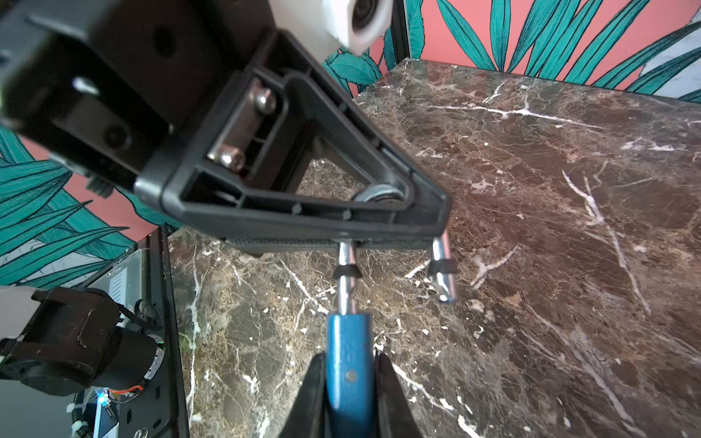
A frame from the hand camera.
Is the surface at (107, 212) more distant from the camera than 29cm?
Yes.
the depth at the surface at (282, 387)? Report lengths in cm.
27.6
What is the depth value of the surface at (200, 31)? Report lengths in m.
0.067
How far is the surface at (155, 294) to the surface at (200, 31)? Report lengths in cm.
50.6
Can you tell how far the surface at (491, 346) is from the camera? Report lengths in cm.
23.4
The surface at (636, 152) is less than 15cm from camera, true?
No.
